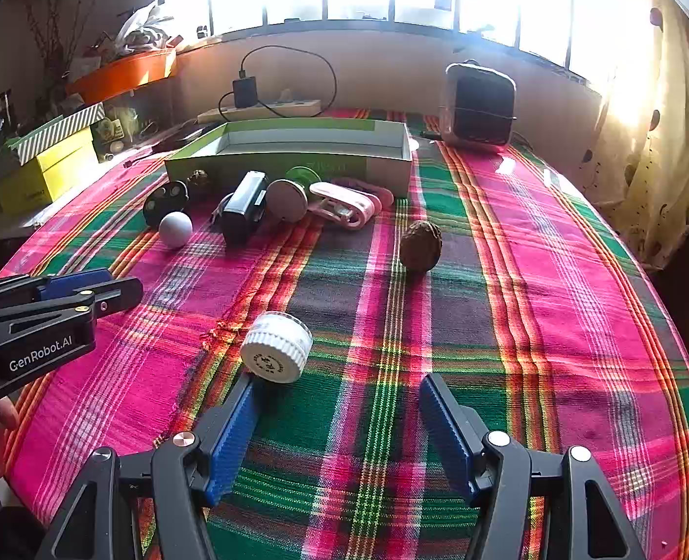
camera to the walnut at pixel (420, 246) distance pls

165 millimetres.

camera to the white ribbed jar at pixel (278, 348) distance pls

100 millimetres.

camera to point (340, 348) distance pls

138 millimetres.

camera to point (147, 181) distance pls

310 millimetres.

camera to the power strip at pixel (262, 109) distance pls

509 millimetres.

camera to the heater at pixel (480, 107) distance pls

344 millimetres.

